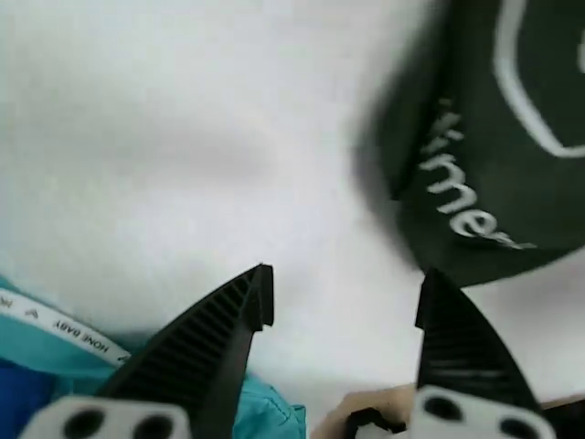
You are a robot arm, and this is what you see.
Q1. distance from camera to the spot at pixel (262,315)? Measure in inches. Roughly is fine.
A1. 5 in.

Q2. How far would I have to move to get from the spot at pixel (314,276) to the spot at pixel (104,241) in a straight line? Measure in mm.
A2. 97 mm.

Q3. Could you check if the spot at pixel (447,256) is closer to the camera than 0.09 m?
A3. No.

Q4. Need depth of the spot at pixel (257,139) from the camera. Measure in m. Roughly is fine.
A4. 0.16 m.

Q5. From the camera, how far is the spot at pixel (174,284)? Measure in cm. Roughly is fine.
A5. 20 cm.

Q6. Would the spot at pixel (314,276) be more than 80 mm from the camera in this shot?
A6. Yes.

